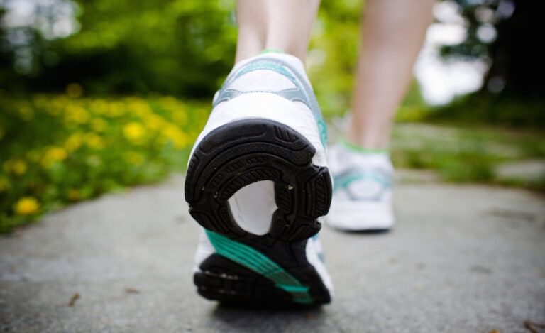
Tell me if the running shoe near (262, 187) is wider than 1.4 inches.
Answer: yes
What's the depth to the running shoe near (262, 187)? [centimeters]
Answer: I'd say 33.5 centimeters.
